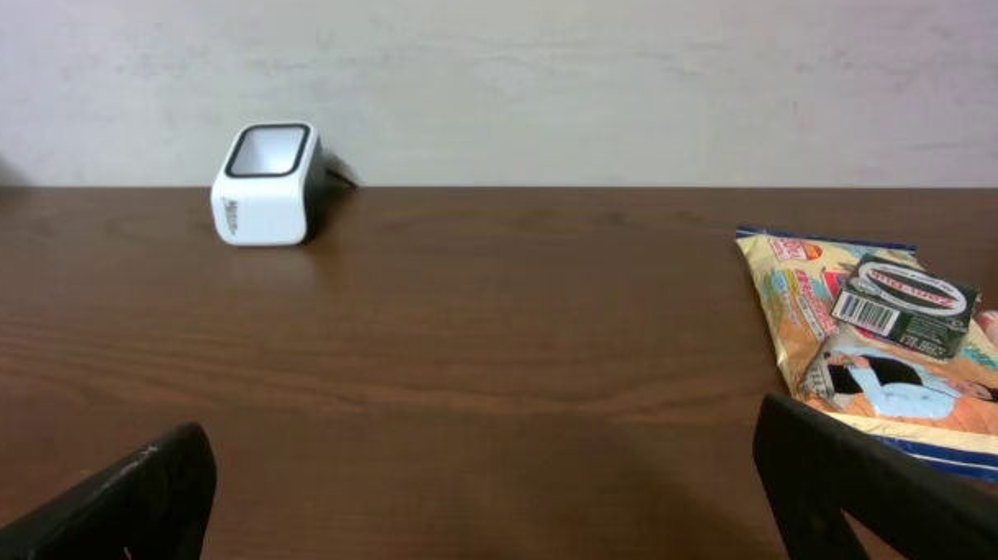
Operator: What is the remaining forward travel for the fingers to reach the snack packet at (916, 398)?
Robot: 153mm
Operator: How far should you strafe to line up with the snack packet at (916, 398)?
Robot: right: 236mm
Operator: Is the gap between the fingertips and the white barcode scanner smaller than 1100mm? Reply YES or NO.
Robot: YES
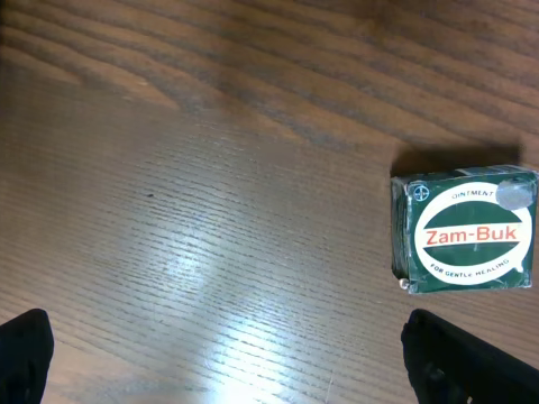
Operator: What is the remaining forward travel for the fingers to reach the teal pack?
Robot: 93mm
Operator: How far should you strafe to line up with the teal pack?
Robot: right: 121mm
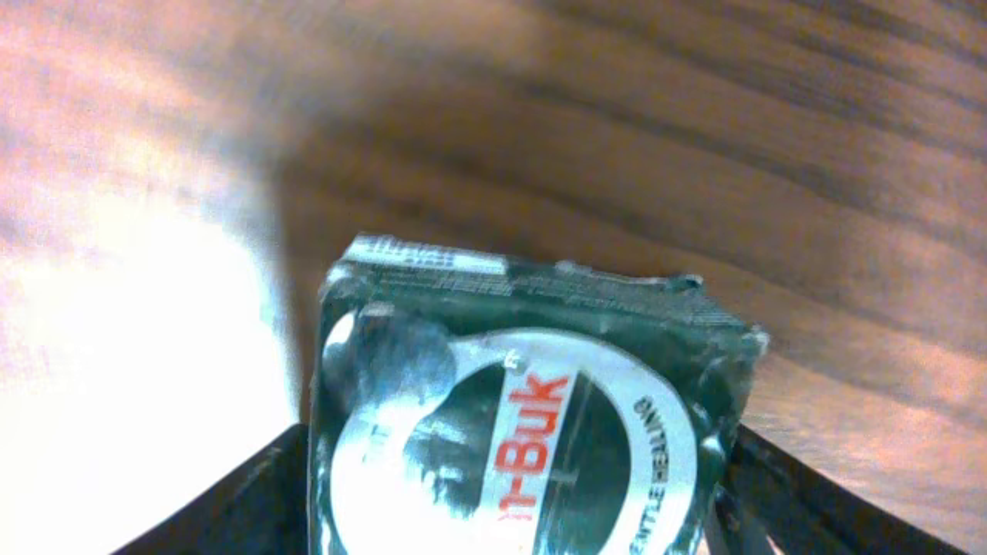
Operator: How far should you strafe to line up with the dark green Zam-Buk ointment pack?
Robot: right: 6mm
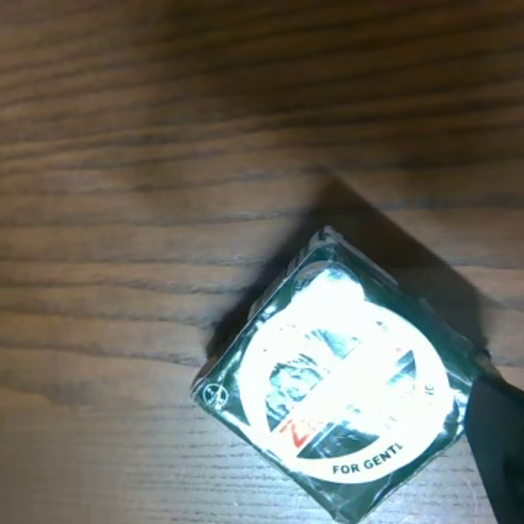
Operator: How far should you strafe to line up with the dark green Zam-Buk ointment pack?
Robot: right: 34mm
